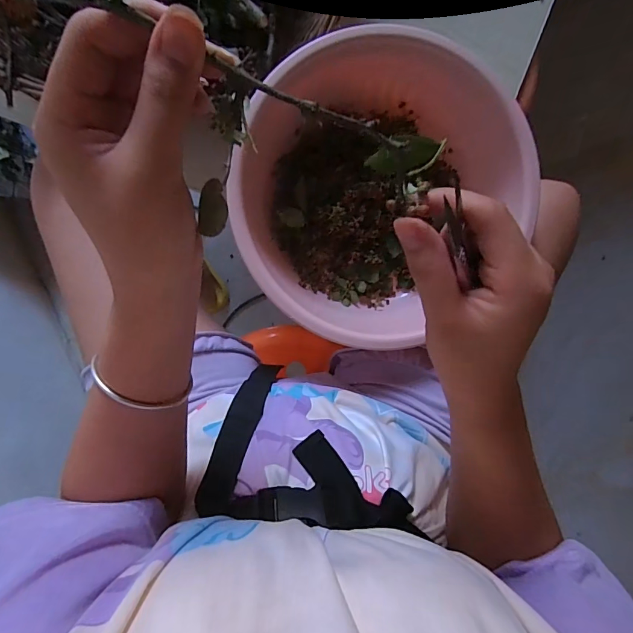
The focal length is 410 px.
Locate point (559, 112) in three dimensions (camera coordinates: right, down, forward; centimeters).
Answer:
(49.5, -41.6, 83.1)

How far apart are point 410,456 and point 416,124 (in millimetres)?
399

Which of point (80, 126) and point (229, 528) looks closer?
point (80, 126)

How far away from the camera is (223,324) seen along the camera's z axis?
964 millimetres

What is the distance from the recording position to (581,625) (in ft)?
0.777

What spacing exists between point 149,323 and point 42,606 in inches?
6.26

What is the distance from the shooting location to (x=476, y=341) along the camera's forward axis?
0.203 metres

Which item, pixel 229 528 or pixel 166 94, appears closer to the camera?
pixel 166 94

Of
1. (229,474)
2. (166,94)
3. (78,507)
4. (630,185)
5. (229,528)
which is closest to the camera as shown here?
(166,94)

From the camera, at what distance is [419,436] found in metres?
0.446

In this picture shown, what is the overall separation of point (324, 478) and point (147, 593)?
6.51 inches

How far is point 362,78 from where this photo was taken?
0.470 meters

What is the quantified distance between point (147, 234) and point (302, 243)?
35.4cm

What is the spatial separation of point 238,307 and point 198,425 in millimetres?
594

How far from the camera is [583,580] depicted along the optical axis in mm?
287

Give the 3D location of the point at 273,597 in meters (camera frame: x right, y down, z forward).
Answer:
(-0.022, 0.140, 0.203)

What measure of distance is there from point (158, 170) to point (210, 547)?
197 millimetres

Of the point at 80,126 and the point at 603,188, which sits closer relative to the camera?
the point at 80,126

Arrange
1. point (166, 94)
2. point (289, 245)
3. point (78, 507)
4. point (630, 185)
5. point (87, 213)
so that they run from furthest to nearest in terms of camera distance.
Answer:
point (630, 185)
point (289, 245)
point (78, 507)
point (87, 213)
point (166, 94)

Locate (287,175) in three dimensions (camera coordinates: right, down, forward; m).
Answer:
(-0.037, -0.177, 0.510)

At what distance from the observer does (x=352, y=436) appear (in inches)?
15.06

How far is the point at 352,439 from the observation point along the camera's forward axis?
14.93 inches

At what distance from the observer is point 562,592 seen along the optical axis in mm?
260
